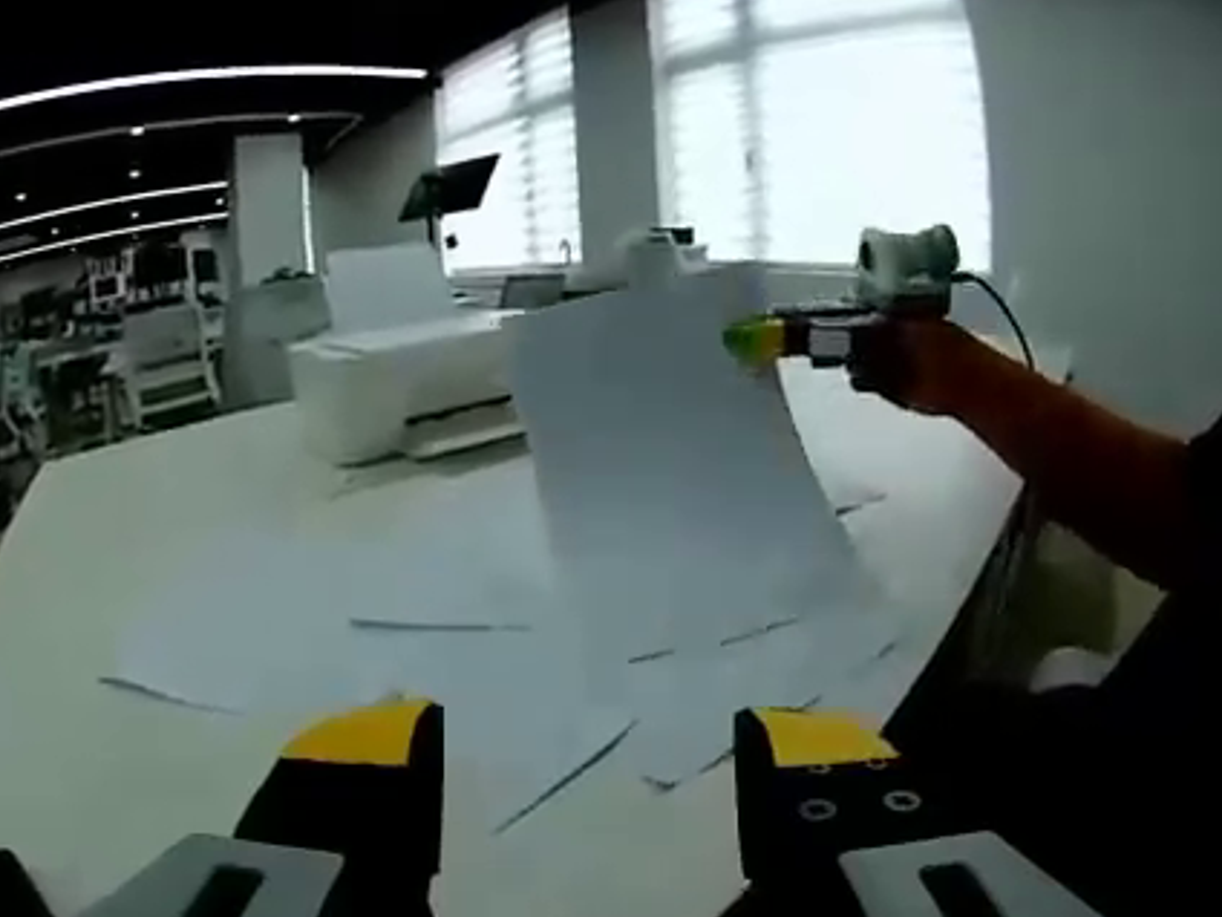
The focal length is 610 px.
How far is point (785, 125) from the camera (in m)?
2.498
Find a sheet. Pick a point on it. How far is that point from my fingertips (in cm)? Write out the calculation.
Where the fingertips would meet: at (568, 662), depth ≈ 12.4 cm
Sheet: at (693, 523), depth ≈ 47.0 cm
Forward = object depth − fingertip depth = 47.0 − 12.4 = 34.6 cm
Right of the fingertips ≈ 9.2 cm
Down from the fingertips ≈ 2.5 cm
Distance = √(forward² + right² + down²) = √(34.6² + 9.2² + 2.5²) = 35.9 cm
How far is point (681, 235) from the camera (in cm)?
278.7
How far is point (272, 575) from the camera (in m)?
0.456
